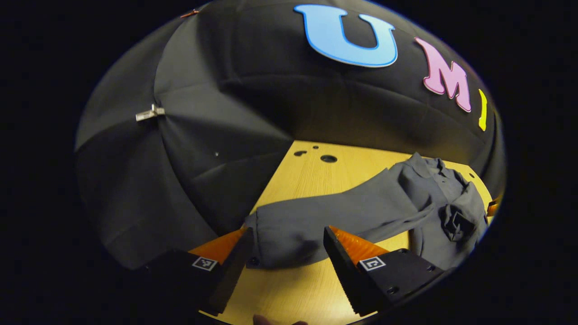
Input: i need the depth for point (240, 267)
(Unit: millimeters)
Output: approximately 84 millimeters
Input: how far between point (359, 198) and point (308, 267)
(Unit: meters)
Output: approximately 0.181 meters
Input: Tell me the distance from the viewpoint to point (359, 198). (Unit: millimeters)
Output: approximately 260 millimeters
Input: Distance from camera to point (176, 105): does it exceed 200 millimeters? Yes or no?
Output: yes
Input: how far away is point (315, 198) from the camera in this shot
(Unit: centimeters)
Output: approximately 27.0 centimeters
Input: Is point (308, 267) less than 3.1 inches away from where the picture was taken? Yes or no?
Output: no
